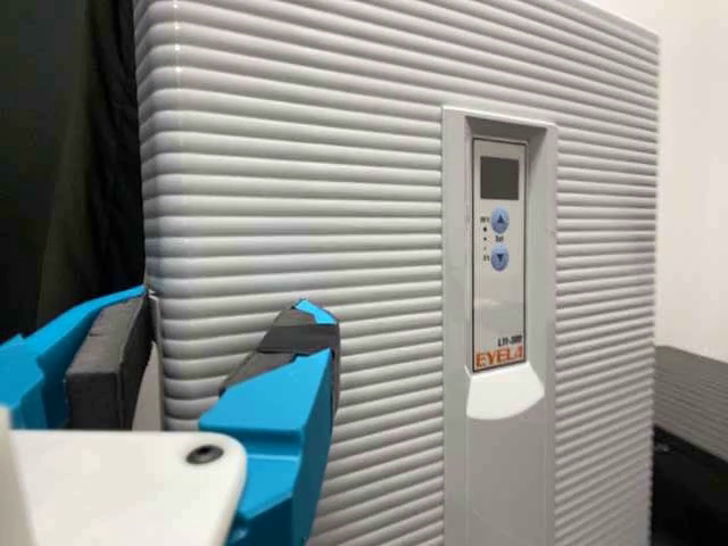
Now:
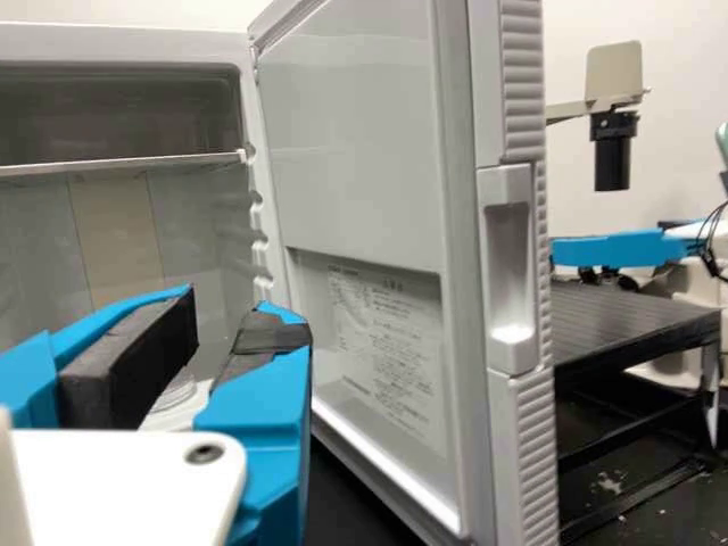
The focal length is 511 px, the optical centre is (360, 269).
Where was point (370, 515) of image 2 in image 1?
out of view
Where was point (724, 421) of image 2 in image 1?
out of view
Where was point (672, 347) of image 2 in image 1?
out of view
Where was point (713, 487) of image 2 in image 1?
out of view
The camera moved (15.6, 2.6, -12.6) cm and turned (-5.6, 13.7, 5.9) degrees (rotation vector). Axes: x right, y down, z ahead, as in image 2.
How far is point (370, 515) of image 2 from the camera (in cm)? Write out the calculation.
In image 1: out of view, so can't triangulate
Depth by eye ≈ 42.6 cm
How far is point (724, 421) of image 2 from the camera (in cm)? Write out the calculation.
In image 1: out of view, so can't triangulate
Depth by eye ≈ 42.7 cm
